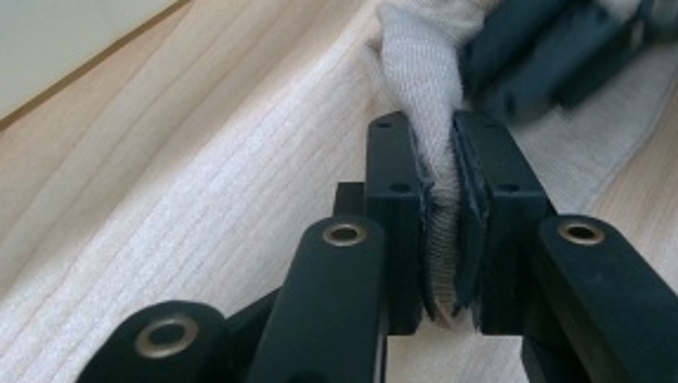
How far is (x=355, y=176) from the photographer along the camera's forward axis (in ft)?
0.48

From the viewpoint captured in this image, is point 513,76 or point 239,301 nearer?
point 513,76

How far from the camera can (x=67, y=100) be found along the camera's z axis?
0.509 ft

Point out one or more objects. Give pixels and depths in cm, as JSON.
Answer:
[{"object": "sock", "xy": [424, 57], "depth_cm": 10.8}]

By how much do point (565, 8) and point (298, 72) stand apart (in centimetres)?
8.5

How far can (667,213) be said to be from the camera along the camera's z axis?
0.461ft

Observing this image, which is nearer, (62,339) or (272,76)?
(62,339)

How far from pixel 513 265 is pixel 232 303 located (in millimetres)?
78

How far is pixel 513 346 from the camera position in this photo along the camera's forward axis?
0.12 metres

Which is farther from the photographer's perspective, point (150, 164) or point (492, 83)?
point (150, 164)

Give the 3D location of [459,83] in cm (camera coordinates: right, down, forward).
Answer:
(2.7, -2.4, 10.9)

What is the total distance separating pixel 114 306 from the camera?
0.428 feet

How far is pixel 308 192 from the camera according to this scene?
5.63 inches

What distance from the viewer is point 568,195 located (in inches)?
5.53

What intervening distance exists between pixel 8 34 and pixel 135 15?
36 mm

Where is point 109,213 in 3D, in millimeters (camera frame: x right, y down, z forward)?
(-59, 6, 140)

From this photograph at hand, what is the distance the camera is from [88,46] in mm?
152
